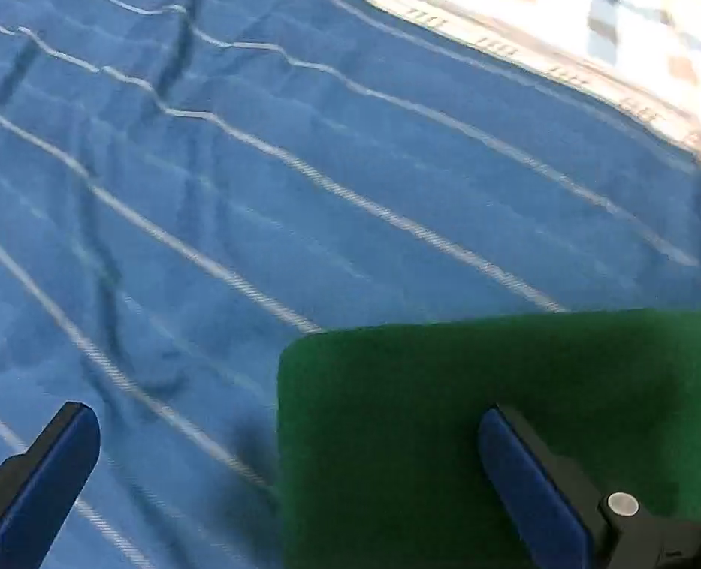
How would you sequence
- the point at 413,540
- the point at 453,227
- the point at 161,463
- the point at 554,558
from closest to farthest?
the point at 554,558
the point at 413,540
the point at 161,463
the point at 453,227

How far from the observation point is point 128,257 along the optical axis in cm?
18.6

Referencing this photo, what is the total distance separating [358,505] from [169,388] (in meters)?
0.089

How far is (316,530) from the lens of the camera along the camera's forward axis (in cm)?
12.3

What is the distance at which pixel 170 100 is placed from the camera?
0.727 ft

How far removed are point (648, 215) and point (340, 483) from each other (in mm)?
191

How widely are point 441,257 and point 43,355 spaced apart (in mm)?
176

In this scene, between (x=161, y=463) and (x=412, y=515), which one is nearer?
(x=412, y=515)

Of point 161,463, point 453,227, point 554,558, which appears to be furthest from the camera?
point 453,227

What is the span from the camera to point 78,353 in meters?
0.169

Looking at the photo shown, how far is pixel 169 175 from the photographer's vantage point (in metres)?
0.201

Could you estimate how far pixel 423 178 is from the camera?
0.659 ft

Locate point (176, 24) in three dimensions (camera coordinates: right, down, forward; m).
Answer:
(-0.107, -0.168, 0.248)

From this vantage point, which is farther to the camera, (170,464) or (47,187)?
(47,187)

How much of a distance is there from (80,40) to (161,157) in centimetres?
14.8

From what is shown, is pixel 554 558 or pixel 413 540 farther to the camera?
pixel 413 540

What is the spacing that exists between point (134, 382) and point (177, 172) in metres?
0.099

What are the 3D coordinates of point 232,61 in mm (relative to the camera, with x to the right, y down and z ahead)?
(-63, -125, 233)

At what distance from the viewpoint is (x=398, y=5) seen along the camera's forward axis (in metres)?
0.255

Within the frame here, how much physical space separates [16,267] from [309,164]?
15.2 cm

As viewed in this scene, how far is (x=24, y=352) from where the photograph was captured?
0.552 ft

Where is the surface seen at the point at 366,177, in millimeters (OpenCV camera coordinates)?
(8, -47, 201)

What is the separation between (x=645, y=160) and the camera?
0.209 meters
